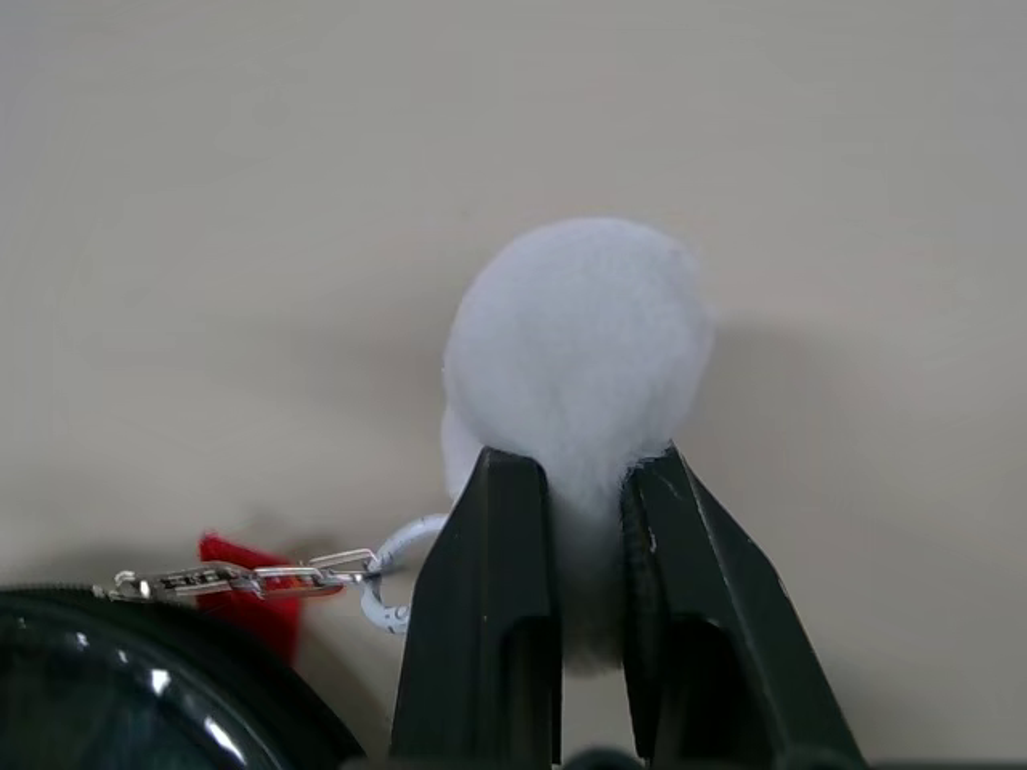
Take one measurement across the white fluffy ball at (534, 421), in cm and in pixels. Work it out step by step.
Real size: about 3.0 cm
Opposite edges: (445, 393), (649, 457)
Size in the image = sqrt((649 - 445)^2 + (457 - 393)^2) = 214 px
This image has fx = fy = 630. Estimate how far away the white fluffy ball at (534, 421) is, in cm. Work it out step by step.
Distance = focal length * real size / size in the image = 630 * 3.0 / 214 = 8.8 cm
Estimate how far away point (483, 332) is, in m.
0.09
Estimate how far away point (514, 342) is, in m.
0.08
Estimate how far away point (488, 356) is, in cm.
8.5
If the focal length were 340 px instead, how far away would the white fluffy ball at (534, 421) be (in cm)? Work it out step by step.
Distance = focal length * real size / size in the image = 340 * 3.0 / 214 = 4.8 cm
